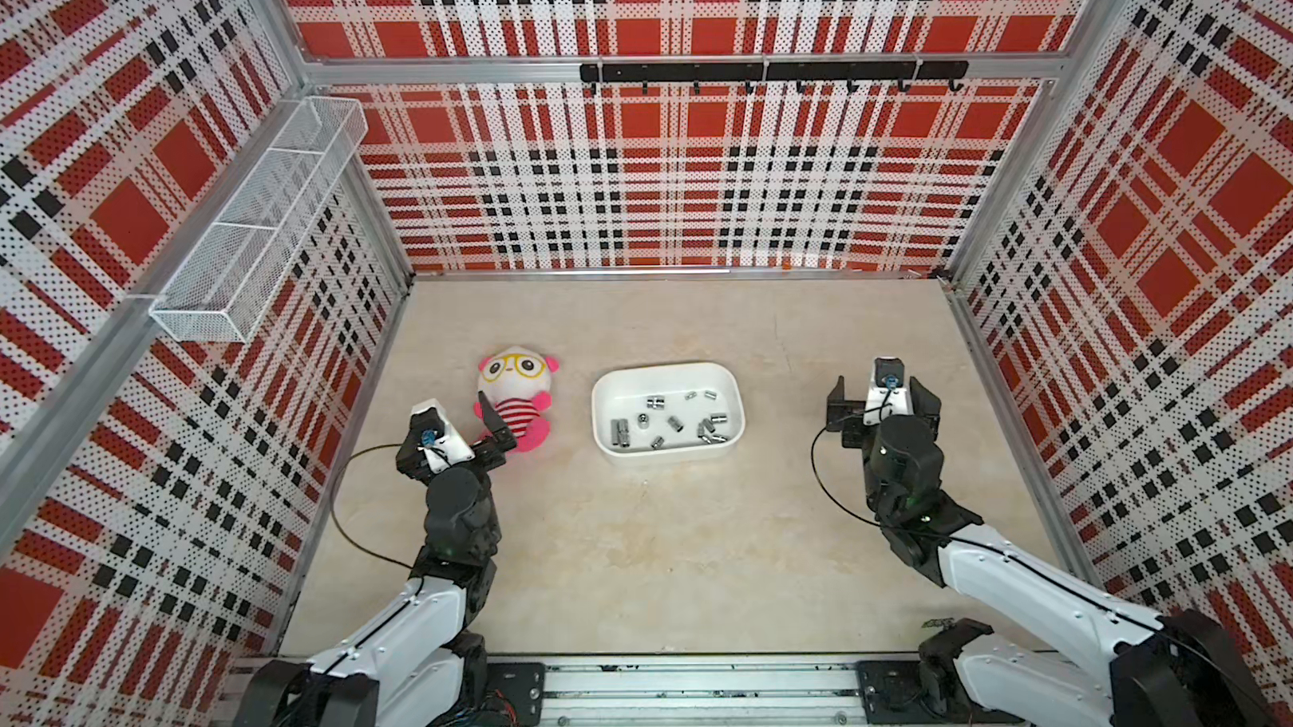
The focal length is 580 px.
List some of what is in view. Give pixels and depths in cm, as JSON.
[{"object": "white wire mesh basket", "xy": [223, 292], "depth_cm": 69.5}, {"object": "white plastic storage box", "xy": [639, 408], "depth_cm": 102.8}]
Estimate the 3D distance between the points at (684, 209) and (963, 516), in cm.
76.3
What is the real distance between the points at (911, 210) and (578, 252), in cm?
69.3
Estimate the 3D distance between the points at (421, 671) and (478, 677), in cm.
9.8
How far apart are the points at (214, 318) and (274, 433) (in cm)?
30.8
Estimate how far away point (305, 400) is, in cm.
94.0
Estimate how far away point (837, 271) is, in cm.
128.7
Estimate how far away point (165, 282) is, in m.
0.640
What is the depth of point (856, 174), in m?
1.114
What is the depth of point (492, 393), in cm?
97.9
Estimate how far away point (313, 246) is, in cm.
97.3
